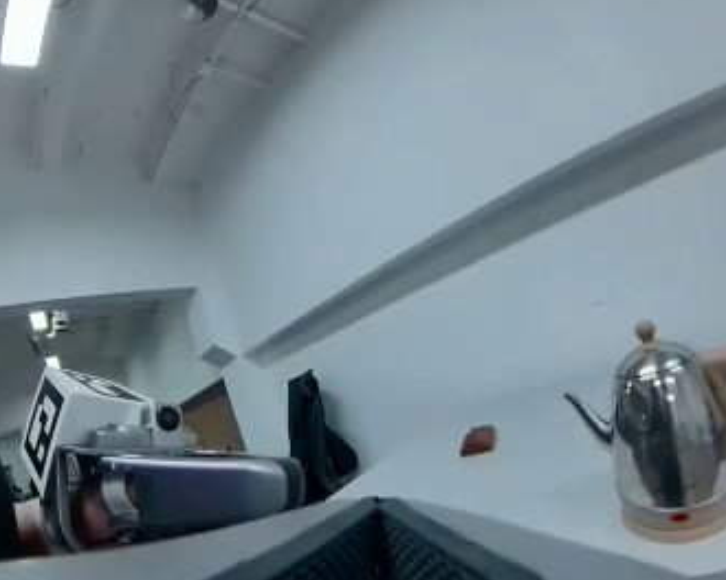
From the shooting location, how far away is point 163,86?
6.486 ft

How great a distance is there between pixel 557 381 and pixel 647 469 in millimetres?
1007

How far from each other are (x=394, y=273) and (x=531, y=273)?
64.4 cm

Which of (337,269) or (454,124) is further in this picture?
(337,269)

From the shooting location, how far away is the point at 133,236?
7.181 ft

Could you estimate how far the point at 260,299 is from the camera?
214.6cm

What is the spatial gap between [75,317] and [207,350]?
3.048m

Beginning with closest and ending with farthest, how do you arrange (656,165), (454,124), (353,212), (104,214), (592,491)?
(592,491) → (656,165) → (454,124) → (353,212) → (104,214)

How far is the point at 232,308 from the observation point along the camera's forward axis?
7.815 ft

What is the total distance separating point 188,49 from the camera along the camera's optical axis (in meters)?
1.831

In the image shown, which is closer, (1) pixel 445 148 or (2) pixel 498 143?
(2) pixel 498 143

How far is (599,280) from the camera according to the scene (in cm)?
105.0

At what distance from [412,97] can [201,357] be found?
7.244 feet

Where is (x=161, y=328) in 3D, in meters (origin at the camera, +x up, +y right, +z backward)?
(-0.416, -2.433, -3.676)

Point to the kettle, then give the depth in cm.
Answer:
(676,422), 22.6 cm

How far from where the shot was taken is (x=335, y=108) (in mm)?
1665

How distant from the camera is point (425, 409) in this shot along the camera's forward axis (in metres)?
1.535

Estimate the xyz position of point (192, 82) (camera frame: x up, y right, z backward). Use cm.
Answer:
(129.4, -104.5, -179.8)
